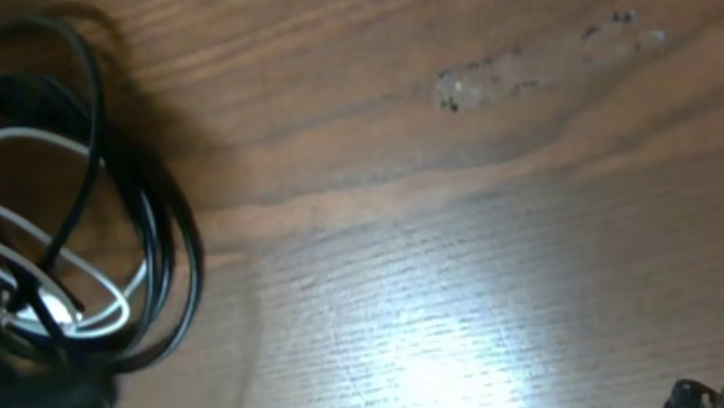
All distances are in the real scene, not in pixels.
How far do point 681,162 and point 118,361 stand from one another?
0.268m

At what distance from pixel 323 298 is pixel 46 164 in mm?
141

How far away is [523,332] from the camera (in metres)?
0.245

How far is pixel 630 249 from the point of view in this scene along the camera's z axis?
22.7 centimetres

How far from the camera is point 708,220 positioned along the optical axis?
218 millimetres

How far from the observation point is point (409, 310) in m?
0.253

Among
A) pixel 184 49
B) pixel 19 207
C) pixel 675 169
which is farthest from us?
pixel 19 207

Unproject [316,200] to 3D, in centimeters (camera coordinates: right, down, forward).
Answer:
(-1.9, -0.1, 24.9)

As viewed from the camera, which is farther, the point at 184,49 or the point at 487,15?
the point at 184,49

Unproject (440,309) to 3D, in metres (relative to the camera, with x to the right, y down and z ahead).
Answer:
(0.034, 0.045, 0.250)

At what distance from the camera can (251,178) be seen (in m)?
0.252

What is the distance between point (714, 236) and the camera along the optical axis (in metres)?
0.219

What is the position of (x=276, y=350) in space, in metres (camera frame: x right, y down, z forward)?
(-0.040, 0.069, 0.273)

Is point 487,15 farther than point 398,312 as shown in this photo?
No

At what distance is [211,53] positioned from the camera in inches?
9.52

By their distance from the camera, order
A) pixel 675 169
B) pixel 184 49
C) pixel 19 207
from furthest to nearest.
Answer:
pixel 19 207
pixel 184 49
pixel 675 169

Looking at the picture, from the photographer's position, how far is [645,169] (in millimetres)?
218

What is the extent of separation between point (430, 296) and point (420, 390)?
0.047 meters

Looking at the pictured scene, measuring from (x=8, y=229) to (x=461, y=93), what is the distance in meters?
0.223

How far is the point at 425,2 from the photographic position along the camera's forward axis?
220 mm

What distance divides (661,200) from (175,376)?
0.766 feet

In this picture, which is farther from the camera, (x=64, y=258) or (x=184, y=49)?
(x=64, y=258)

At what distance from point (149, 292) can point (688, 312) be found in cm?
23.0
